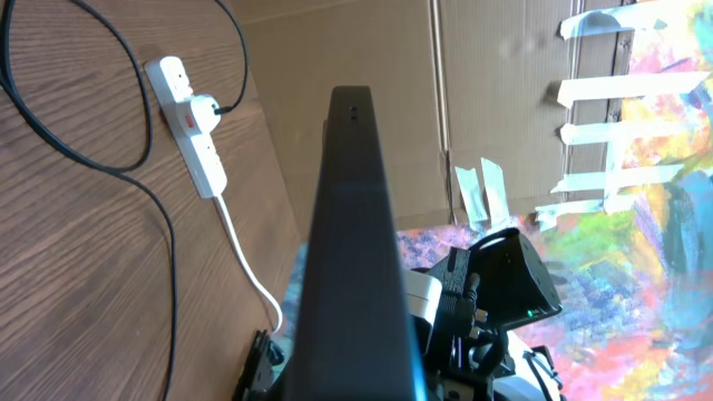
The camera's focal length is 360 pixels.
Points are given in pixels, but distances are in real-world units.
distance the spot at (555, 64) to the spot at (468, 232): 48.8 centimetres.
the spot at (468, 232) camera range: 106.2 centimetres.
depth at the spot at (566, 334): 125.0 centimetres.
